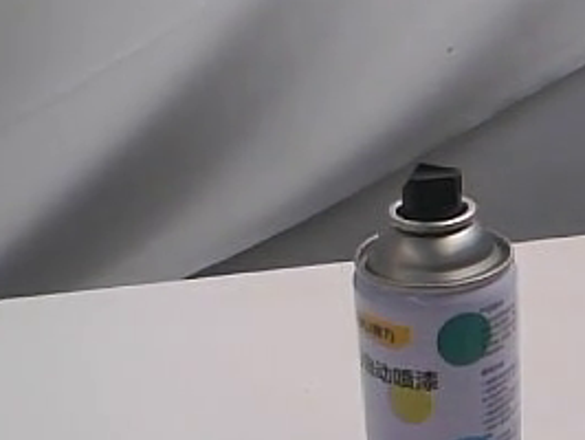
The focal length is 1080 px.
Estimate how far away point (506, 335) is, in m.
0.396
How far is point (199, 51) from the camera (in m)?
0.878
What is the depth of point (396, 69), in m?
0.924
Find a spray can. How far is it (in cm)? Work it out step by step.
Position in the image: (438, 368)
Edges: (360, 336), (518, 332)
Size in pixels = √((518 − 360)² + (336 − 332)²) = 158 px
Physical size ≈ 5.8 cm
Depth = focal length × physical size / size in pixels = 1080 × 5.8 / 158 = 39.6 cm
